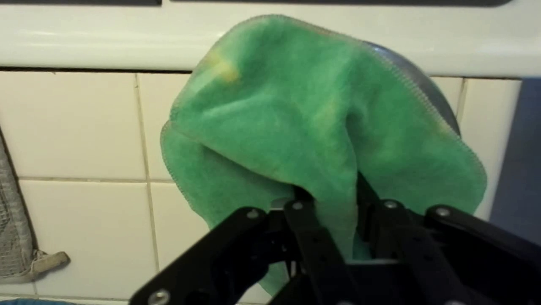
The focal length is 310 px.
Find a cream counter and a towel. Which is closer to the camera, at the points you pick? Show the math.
Cream counter: pixel (85, 131), depth ~ 22.9 cm
Towel: pixel (274, 106), depth ~ 14.1 cm
Depths: 14.1 < 22.9
Closer to the camera: towel
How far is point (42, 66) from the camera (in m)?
0.22
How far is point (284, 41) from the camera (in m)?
0.14
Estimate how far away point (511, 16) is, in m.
0.20
